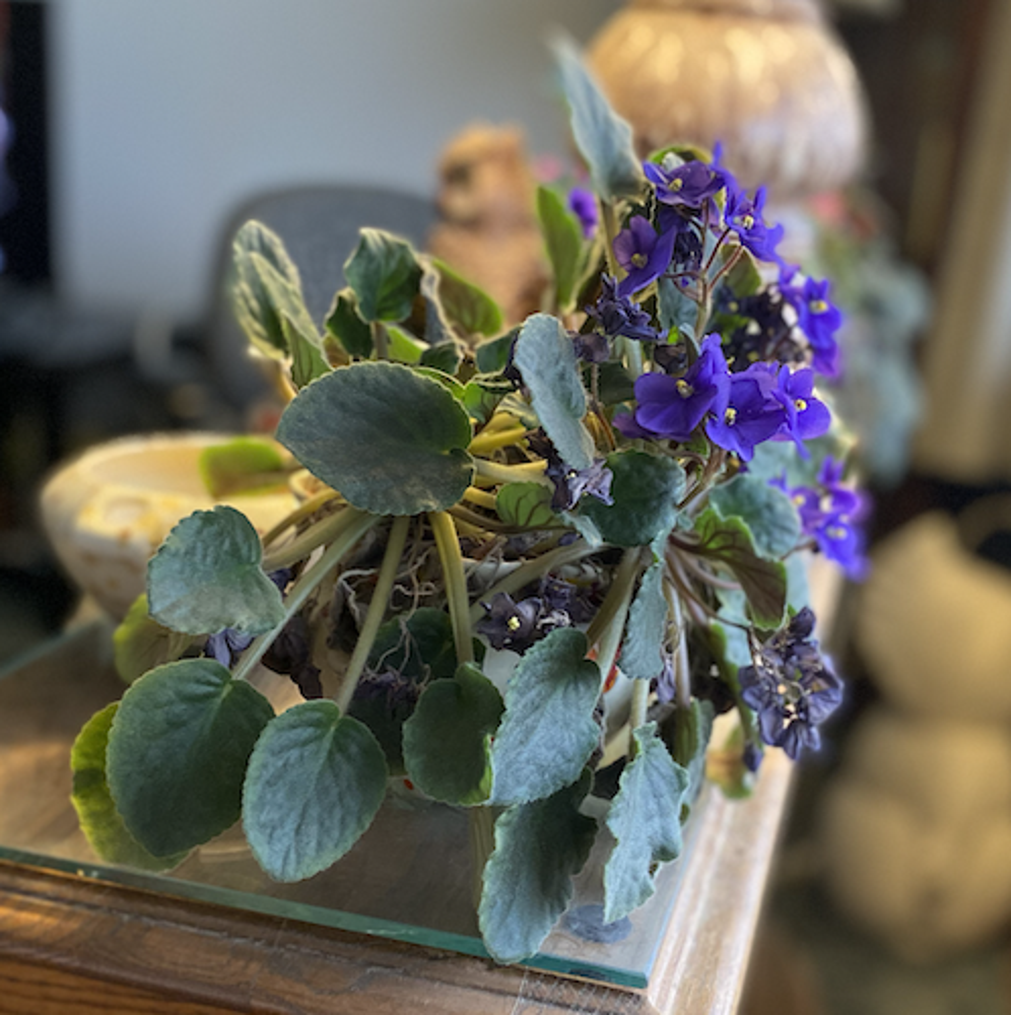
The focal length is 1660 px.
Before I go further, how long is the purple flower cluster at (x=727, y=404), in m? 0.071 m
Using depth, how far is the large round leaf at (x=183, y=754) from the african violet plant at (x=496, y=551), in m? 0.130 m
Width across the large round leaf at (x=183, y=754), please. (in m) 0.046 m
